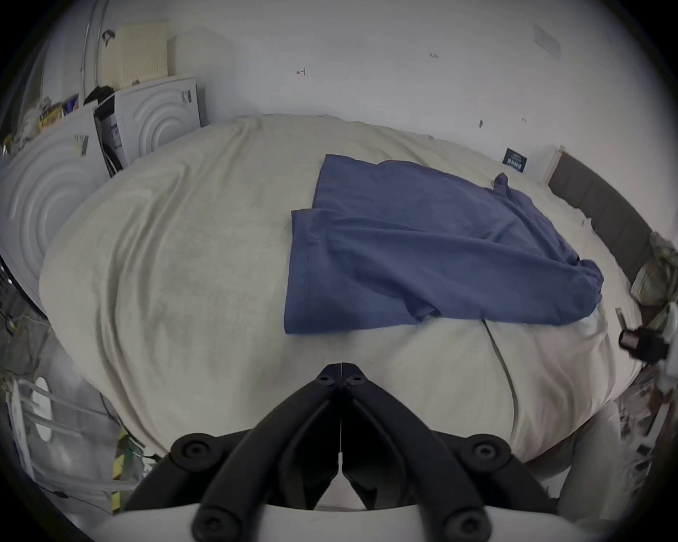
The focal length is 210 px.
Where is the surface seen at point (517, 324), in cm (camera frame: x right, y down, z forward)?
(19.9, 5.9, 17.2)

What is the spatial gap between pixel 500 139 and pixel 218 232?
54.95 inches

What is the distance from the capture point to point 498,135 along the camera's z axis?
77.8 cm

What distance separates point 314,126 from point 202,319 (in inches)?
28.26

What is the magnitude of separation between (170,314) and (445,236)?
0.290 meters

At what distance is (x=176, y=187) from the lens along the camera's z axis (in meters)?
0.279

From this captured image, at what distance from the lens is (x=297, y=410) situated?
0.063 metres

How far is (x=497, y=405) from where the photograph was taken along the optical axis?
122 mm

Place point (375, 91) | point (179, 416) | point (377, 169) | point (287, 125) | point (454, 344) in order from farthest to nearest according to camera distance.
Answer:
point (375, 91) → point (287, 125) → point (377, 169) → point (454, 344) → point (179, 416)

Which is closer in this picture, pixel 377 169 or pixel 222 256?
pixel 222 256

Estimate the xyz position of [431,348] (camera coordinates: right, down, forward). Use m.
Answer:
(0.076, 0.064, 0.154)

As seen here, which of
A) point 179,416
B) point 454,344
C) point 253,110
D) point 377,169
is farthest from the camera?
point 253,110

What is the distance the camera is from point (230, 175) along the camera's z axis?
1.001ft

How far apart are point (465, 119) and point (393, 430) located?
1297 mm

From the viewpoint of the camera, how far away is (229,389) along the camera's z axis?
0.119m

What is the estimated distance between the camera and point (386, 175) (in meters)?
0.342

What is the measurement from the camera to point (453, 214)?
28.5 cm

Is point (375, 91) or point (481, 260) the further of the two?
point (375, 91)

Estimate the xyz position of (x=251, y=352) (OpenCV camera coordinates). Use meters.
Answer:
(-0.065, 0.060, 0.138)

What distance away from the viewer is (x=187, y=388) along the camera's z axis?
11.2 centimetres

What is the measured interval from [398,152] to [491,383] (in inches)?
20.83

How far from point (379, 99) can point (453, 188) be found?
0.839m
